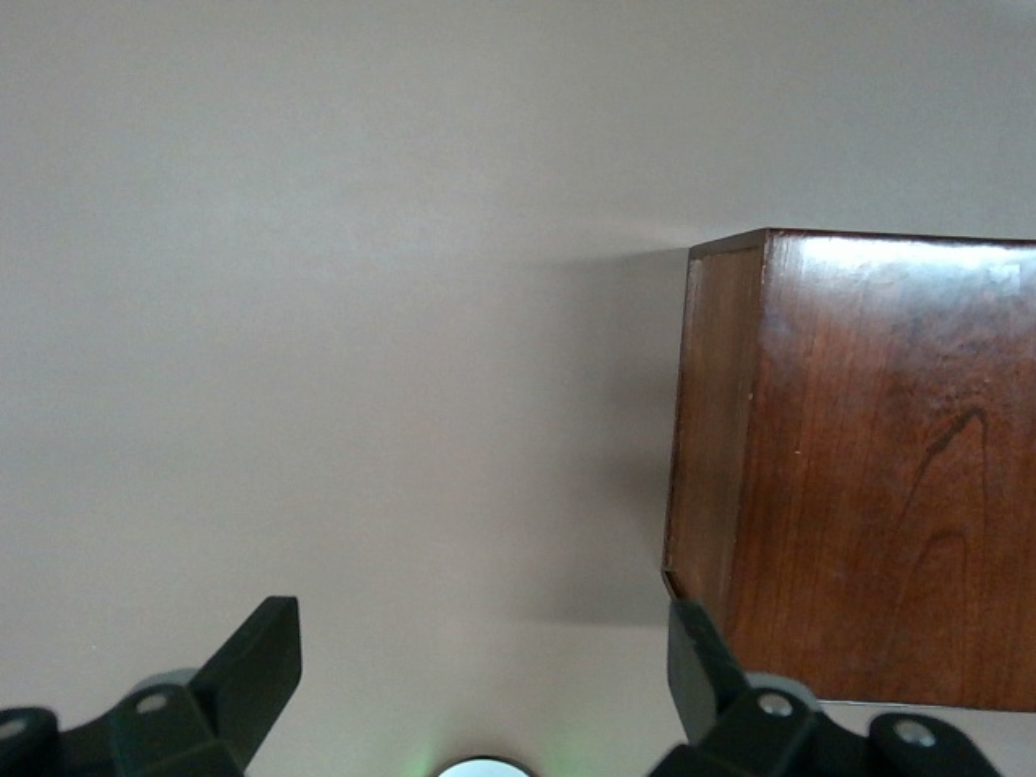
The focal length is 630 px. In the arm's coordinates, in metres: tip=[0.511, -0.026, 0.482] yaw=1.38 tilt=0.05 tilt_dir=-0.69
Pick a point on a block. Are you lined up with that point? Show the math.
Block: at (850, 525)
Going straight down, the gripper lands at: (523, 395)
Error right in the image ≈ 0.236 m
Error up in the image ≈ -0.071 m
Image right, in the arm's axes = (cos(yaw), sin(yaw)) = (cos(1.38), sin(1.38)) = (0.190, 0.982)
Image up, in the arm's axes = (-sin(yaw), cos(yaw)) = (-0.982, 0.190)
Move = error right * image right + error up * image up = 0.236 * (0.190, 0.982) + (-0.071) * (-0.982, 0.190) = (0.115, 0.218) m
Goal = tip + move = (0.511, -0.026) + (0.115, 0.218) = (0.626, 0.192) m
Distance to move = sqrt(0.115^2 + 0.218^2) = 0.246 m
Lined up (within 0.02 m)? 0.246 >= 0.02, so no
